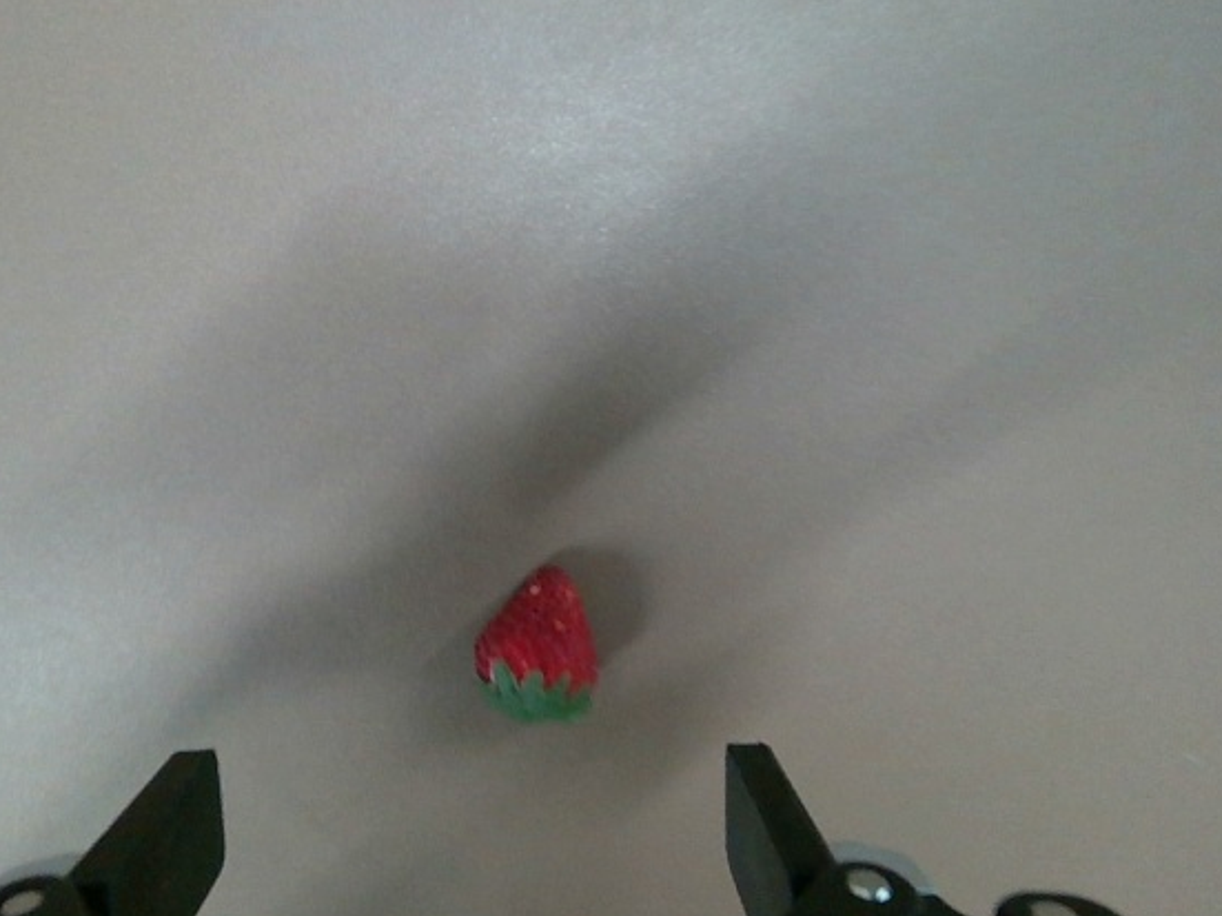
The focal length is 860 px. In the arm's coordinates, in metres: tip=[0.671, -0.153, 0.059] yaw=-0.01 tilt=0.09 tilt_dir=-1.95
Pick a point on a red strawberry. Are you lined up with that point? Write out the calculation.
Red strawberry: pixel (537, 666)
Spot straight below the gripper: (489, 664)
Gap right in the picture ≈ 0.011 m
Gap up in the picture ≈ 0.001 m
Picture right, in the arm's axes = (cos(yaw), sin(yaw)) = (cos(-0.01), sin(-0.01)) = (1.000, -0.010)
Picture up, in the arm's axes = (-sin(yaw), cos(yaw)) = (0.010, 1.000)
Move = gap right * picture right + gap up * picture up = 0.011 * (1.000, -0.010) + 0.001 * (0.010, 1.000) = (0.011, 0.001) m
New position = tip + move = (0.671, -0.153) + (0.011, 0.001) = (0.682, -0.152) m
Distance to move = sqrt(0.011^2 + 0.001^2) = 0.011 m
Lined up (within 0.02 m)? 0.011 < 0.02, so yes
